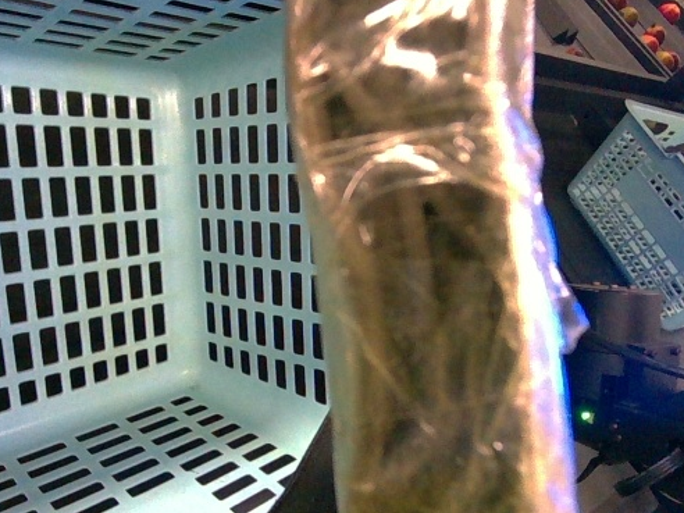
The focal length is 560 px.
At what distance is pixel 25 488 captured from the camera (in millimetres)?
258

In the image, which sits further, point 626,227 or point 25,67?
point 626,227

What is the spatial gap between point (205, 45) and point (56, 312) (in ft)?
0.544

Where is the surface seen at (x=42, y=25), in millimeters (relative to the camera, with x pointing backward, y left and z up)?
(-238, 129, 99)

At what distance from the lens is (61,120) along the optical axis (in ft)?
0.952

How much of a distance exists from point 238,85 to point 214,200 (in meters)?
0.067

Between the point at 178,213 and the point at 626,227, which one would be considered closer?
the point at 178,213

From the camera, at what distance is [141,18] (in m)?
0.241

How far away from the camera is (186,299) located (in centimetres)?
35.7

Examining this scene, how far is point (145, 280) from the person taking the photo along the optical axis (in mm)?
339

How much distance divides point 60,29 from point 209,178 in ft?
0.343

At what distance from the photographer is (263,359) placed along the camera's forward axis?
0.325 meters

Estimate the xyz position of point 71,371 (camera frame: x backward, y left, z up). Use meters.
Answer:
(-0.308, 0.152, -0.065)

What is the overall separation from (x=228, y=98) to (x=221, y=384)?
171 millimetres

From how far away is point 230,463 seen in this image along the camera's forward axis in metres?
0.288

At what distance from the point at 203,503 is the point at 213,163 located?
179 mm

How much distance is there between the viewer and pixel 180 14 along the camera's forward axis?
0.242m

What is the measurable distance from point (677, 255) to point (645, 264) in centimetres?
5.4

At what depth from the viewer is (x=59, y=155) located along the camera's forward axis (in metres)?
0.293

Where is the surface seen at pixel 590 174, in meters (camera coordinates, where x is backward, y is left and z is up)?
(-1.009, -0.451, 0.149)

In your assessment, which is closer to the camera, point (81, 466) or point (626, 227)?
point (81, 466)
